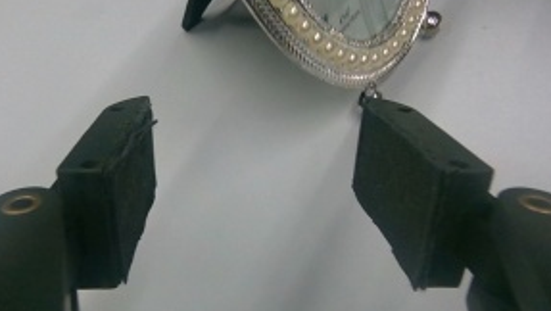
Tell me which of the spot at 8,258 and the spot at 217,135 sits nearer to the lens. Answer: The spot at 8,258.
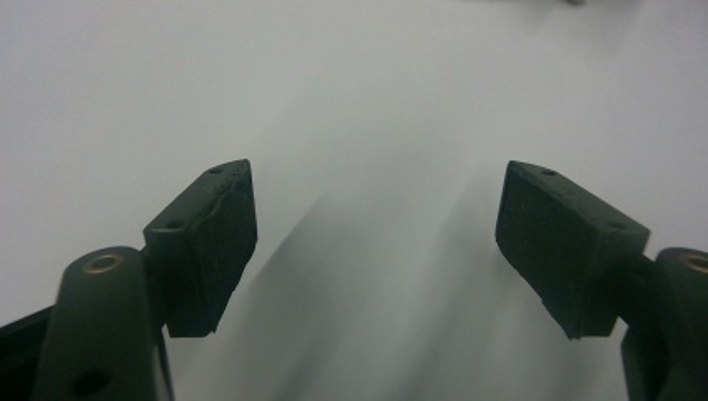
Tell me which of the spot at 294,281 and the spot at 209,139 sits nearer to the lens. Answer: The spot at 294,281.
